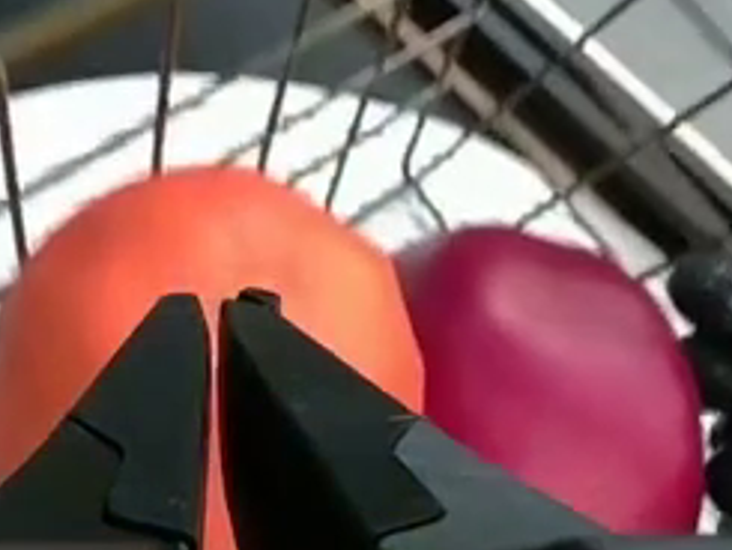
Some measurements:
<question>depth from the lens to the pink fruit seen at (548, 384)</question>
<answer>18.4 centimeters</answer>
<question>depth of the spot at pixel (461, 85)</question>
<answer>29.4 centimeters</answer>
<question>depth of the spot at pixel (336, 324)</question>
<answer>12.9 centimeters</answer>
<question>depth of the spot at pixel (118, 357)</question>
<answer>8.6 centimeters</answer>
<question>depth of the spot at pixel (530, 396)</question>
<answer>18.2 centimeters</answer>
